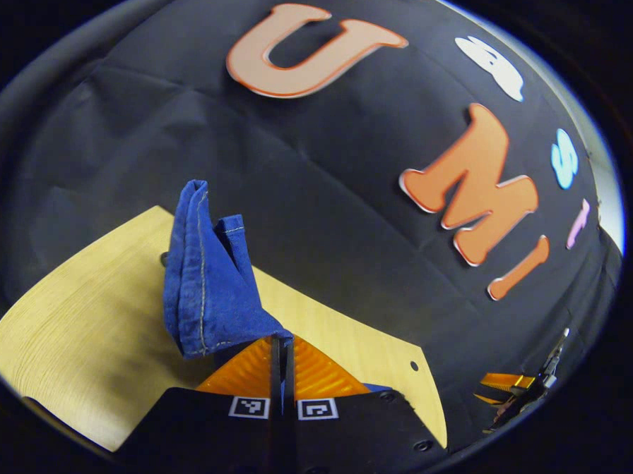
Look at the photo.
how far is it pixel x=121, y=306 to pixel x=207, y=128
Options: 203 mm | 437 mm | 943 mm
437 mm
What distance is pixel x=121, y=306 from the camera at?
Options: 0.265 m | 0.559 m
0.265 m
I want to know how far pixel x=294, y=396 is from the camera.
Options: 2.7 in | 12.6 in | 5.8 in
2.7 in
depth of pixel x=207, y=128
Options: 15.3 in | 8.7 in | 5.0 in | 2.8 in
15.3 in
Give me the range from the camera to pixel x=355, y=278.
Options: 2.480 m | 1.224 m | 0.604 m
0.604 m
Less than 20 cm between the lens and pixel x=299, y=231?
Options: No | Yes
No
